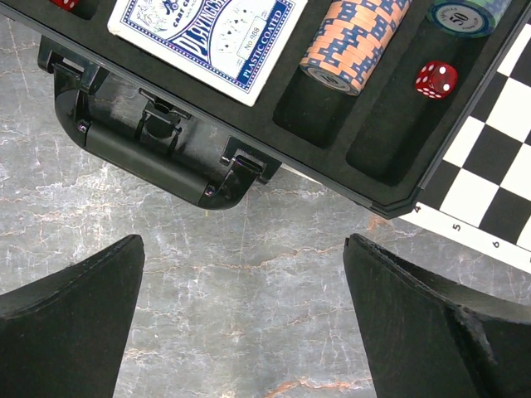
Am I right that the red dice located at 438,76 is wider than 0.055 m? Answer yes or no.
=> No
